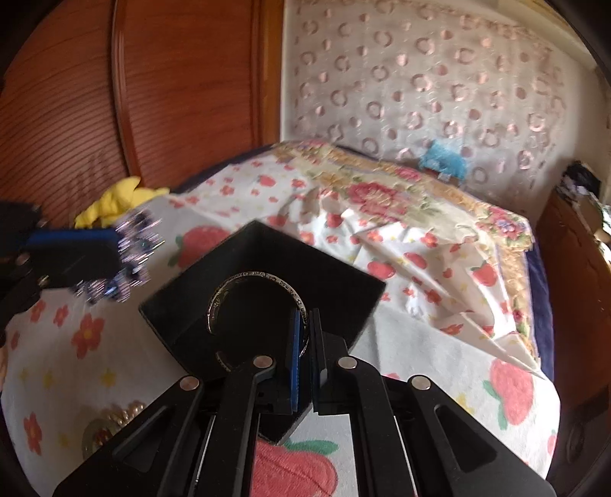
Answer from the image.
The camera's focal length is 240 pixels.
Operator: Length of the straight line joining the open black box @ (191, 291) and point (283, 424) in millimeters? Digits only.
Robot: 123
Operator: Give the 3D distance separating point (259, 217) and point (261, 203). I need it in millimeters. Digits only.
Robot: 84
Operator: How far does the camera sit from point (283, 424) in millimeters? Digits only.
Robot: 94
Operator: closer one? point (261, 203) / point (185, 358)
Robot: point (185, 358)
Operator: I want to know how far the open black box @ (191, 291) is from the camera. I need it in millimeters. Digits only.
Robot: 170
